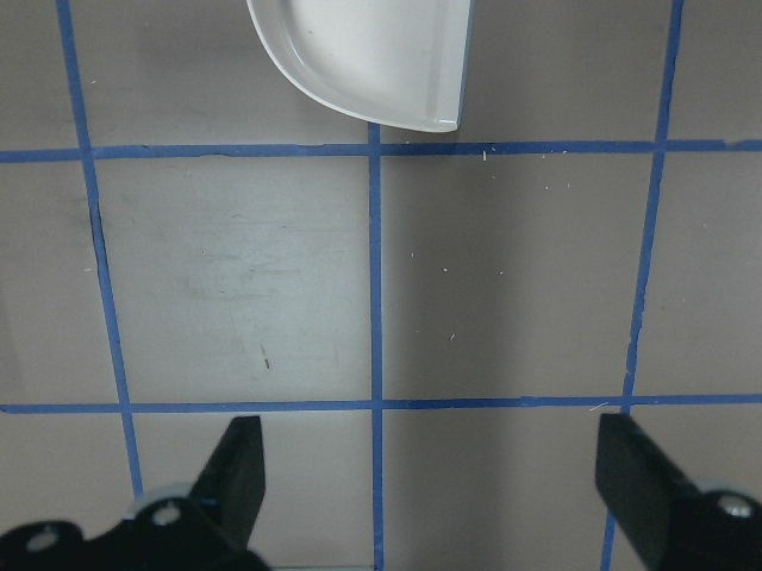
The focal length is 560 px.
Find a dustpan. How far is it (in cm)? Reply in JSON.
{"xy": [382, 62], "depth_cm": 44.5}
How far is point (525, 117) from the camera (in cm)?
46.0
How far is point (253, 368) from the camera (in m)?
0.525
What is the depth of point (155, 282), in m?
0.500
